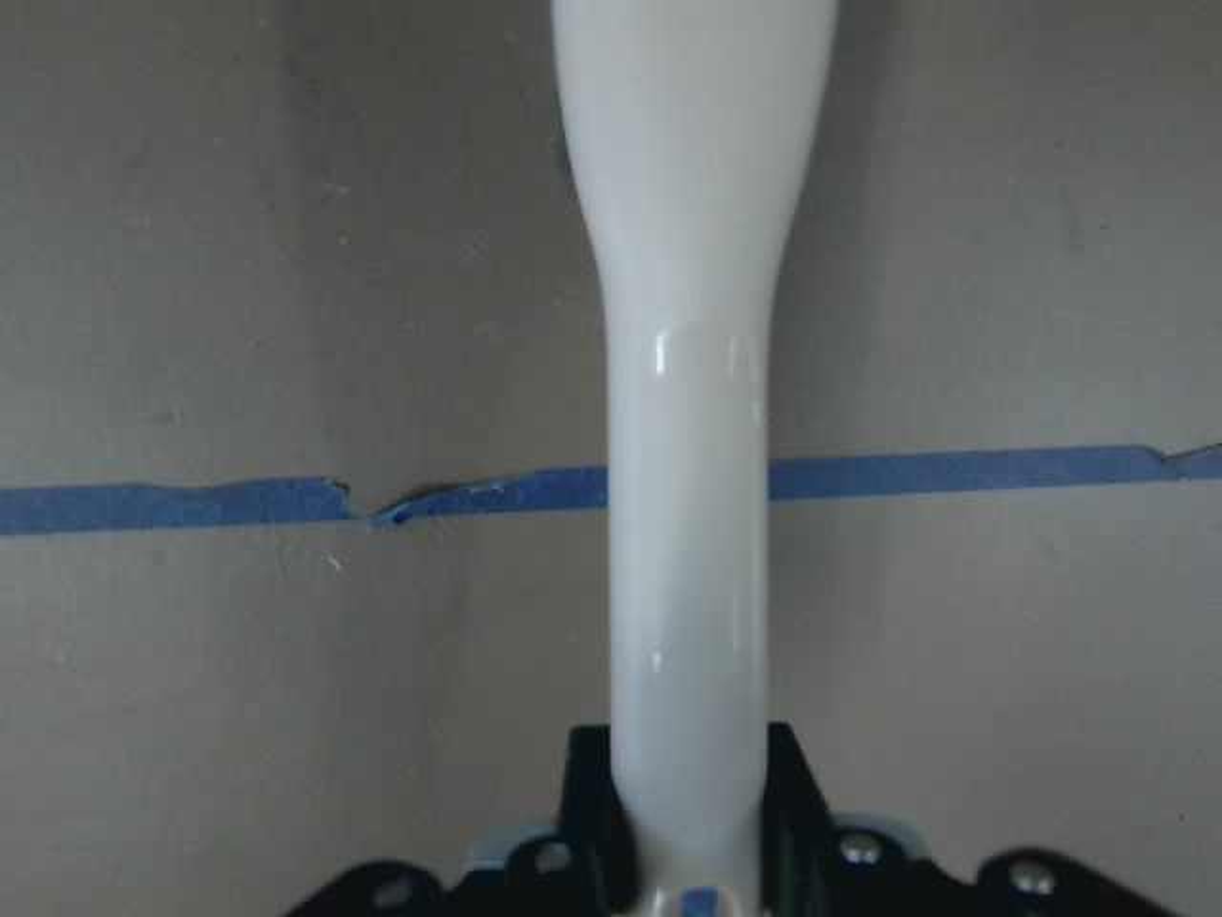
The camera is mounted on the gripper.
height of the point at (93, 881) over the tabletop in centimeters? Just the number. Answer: 0.0
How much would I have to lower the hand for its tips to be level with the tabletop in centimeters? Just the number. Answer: 5.1
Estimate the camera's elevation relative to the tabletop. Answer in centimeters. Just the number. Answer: 17.5
